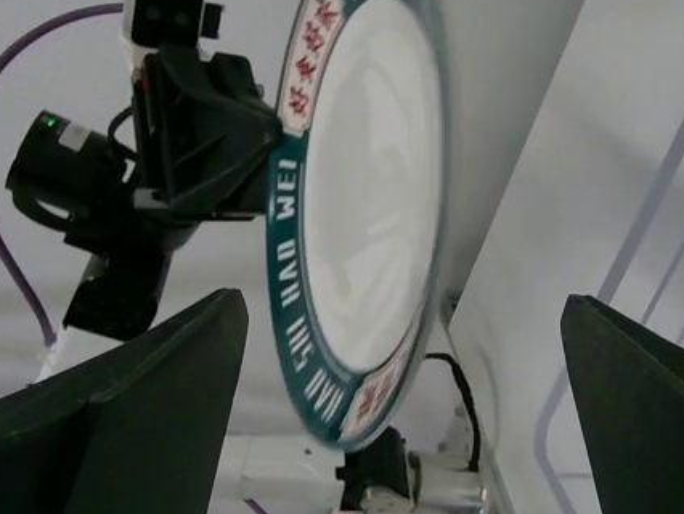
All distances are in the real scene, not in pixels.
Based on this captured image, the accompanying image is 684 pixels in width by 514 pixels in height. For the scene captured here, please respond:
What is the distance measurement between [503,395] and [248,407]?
1.421 feet

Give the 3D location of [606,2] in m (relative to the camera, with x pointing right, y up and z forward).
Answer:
(0.283, 0.273, 0.635)

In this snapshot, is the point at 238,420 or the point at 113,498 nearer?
the point at 113,498

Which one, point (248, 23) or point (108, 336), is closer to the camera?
point (108, 336)

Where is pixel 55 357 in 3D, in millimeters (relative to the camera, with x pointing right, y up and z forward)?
(-207, -72, 487)

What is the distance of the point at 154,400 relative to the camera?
0.336ft

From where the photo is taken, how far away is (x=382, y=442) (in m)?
0.68

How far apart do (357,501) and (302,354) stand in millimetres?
438

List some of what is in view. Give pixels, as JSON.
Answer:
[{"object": "held plate", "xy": [370, 179]}]

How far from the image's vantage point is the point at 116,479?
91mm

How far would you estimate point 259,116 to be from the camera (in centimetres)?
29.8

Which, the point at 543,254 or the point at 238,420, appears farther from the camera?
the point at 238,420

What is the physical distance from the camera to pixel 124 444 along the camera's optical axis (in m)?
0.09

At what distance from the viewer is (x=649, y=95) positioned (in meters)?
0.54

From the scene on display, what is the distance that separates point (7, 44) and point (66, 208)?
0.47 metres

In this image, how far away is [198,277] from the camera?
909mm

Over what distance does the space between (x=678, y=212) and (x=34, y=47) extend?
70.8 cm

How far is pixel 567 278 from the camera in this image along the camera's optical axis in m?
0.61
